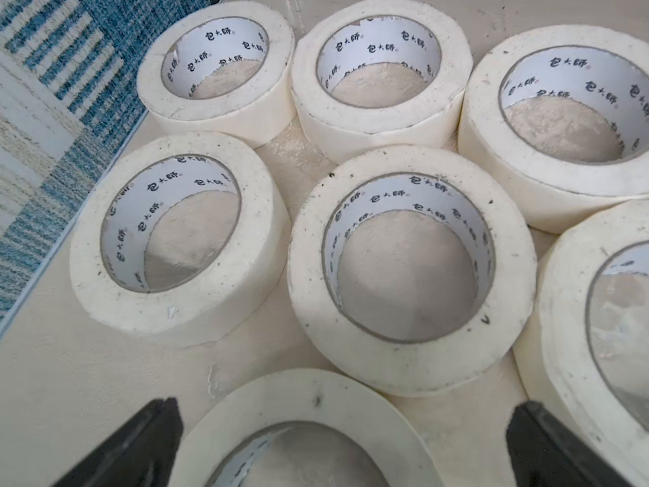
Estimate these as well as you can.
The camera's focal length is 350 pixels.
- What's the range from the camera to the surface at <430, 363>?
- 14.2 centimeters.
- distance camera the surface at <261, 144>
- 25.2 centimeters.
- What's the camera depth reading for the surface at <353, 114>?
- 20.2 centimeters.
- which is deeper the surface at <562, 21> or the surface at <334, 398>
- The surface at <562, 21>.
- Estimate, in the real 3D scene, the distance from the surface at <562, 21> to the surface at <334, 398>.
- 29.7 centimeters.
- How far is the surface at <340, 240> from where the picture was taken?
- 19.6 centimeters.
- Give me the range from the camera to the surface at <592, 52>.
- 18.6 centimeters.
